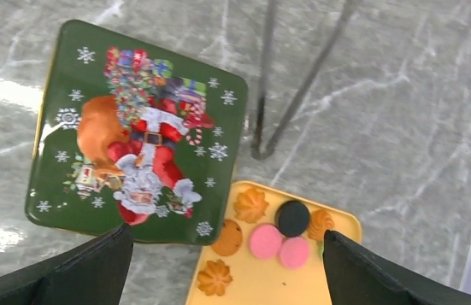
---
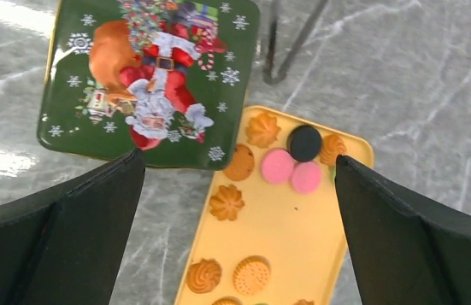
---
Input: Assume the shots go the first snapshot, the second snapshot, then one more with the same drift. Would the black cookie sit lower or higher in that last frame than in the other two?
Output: higher
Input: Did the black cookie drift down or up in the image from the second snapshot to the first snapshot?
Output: down
